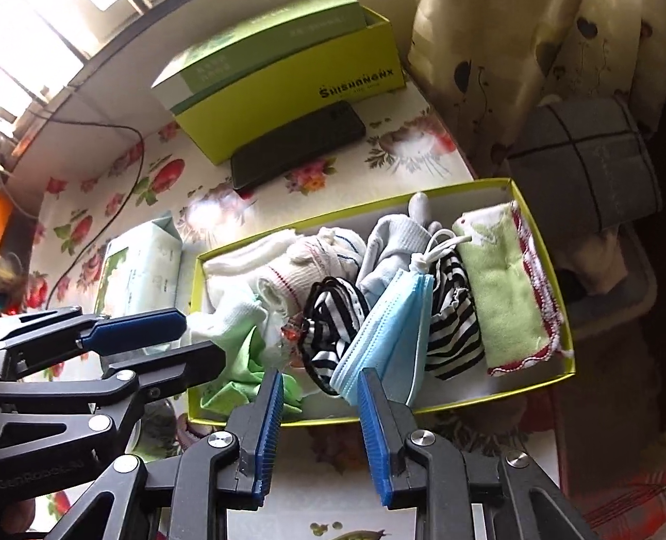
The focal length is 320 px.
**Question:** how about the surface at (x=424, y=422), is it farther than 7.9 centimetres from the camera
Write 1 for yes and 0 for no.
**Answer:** 1

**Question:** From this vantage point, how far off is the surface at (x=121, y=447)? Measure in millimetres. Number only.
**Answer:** 71

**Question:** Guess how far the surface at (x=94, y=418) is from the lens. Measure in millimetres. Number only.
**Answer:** 68

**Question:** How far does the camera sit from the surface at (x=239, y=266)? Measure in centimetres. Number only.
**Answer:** 26.4

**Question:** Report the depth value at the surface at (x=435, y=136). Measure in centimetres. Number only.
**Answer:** 29.9

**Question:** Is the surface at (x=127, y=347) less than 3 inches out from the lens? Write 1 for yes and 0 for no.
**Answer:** 0

